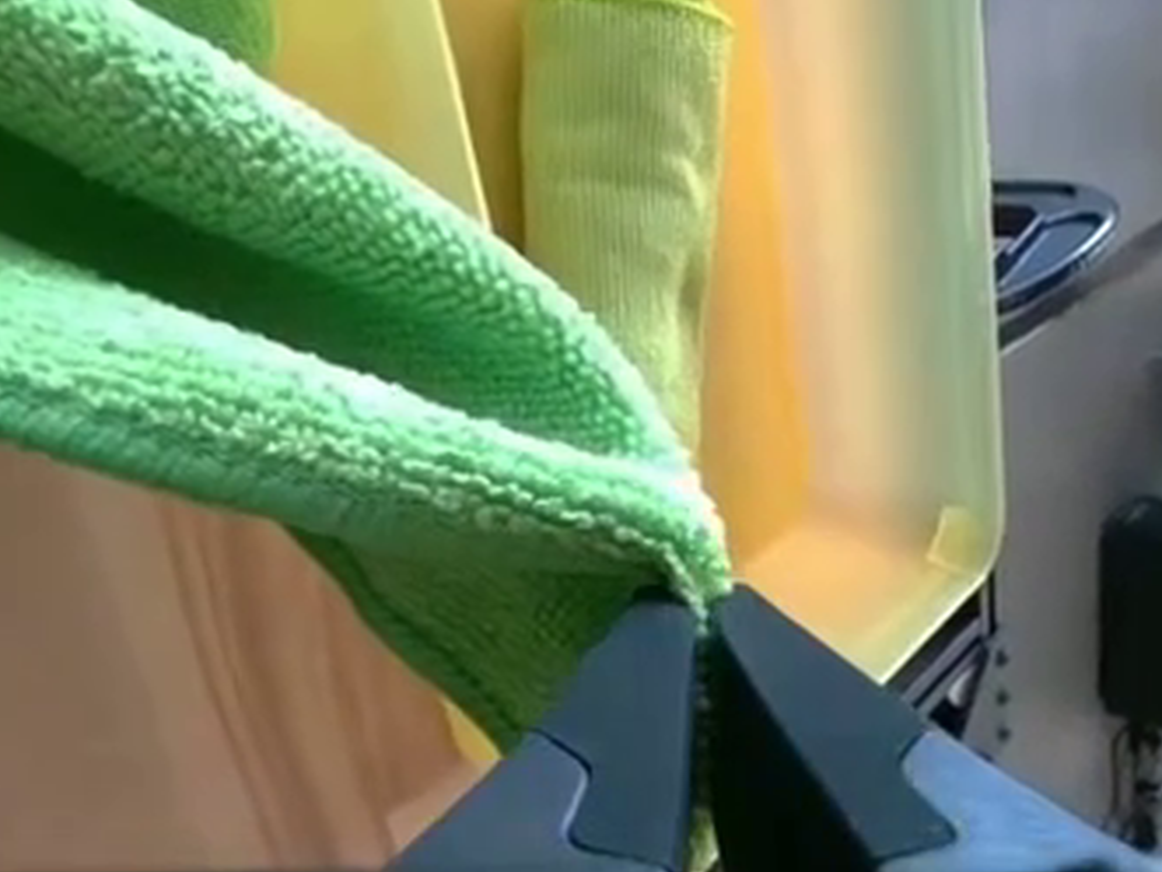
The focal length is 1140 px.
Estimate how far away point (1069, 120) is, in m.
2.495
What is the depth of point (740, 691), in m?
0.085
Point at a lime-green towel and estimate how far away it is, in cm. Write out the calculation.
Position in the image: (628, 36)
Opposite edges: (522, 181), (714, 197)
Apparent size = sqrt((714 - 522)^2 + (197 - 181)^2) = 193 px
Physical size: about 4.4 cm
Depth = focal length * physical size / apparent size = 1140 * 4.4 / 193 = 26.0 cm
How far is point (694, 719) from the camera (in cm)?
8.0
